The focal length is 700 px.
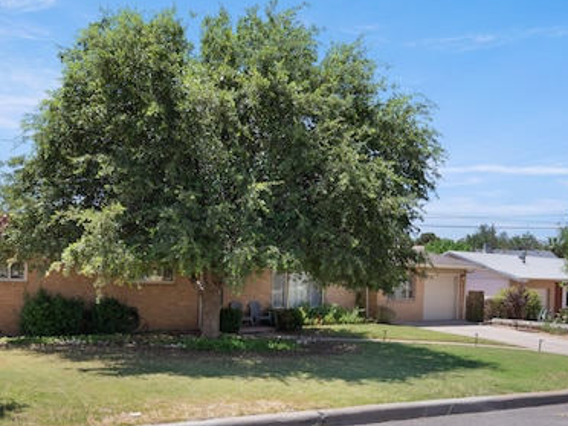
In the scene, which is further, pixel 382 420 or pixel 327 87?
pixel 327 87

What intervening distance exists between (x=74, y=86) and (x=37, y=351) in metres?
5.45

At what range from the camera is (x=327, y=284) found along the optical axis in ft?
53.3

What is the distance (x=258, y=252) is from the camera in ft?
44.0

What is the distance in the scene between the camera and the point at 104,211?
1323cm

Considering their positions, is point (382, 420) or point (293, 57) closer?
point (382, 420)

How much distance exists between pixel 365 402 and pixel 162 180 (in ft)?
22.2

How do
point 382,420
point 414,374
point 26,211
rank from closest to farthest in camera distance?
point 382,420 < point 414,374 < point 26,211

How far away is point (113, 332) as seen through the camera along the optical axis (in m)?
18.8

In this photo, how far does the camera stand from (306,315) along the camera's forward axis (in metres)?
24.4

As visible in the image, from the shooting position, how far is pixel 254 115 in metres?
15.0

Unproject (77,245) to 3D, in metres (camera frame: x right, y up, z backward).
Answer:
(-3.84, -0.59, -13.05)

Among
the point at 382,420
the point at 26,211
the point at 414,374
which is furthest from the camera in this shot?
the point at 26,211

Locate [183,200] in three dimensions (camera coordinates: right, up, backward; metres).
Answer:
(-1.92, 0.24, -13.44)

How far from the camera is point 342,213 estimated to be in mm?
14386

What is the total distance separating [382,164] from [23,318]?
976cm

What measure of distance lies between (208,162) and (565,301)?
33.9 meters

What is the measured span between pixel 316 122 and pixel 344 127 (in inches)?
23.7

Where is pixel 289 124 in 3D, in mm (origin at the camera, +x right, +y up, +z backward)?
(112, 1863, -14638)

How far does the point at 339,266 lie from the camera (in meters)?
14.5

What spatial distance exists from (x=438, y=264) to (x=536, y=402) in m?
20.1

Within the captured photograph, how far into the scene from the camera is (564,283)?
3384 centimetres

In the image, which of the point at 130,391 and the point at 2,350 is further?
the point at 2,350
